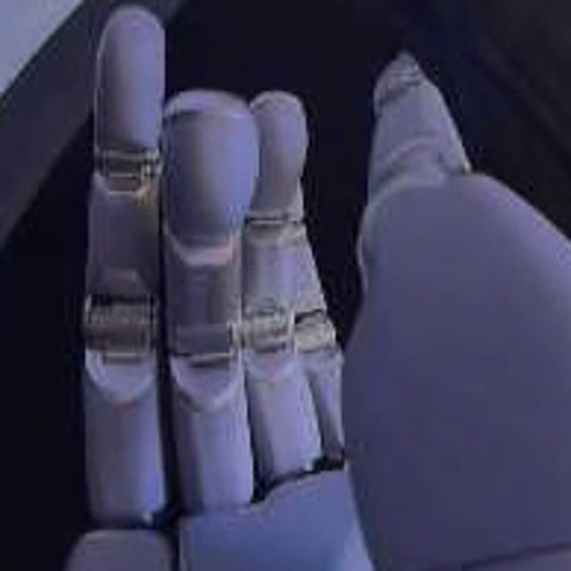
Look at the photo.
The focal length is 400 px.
Find the depth of the surface at x=534, y=22.

932mm.

What's the distance from my viewpoint to the surface at x=563, y=19?

989mm.

Compute the depth of the surface at x=69, y=25 in camera coordinates.

199mm.

What's the z-distance of the surface at x=528, y=60 from the camera?

896mm.

Find which of the surface at x=554, y=157 and the surface at x=89, y=54 lies farther from the camera.

The surface at x=554, y=157.

does the camera sit more than 2000mm from the surface at x=531, y=22

No.

If I drew a straight line from the surface at x=528, y=60 to the surface at x=534, y=22, how long would it be?

158mm.

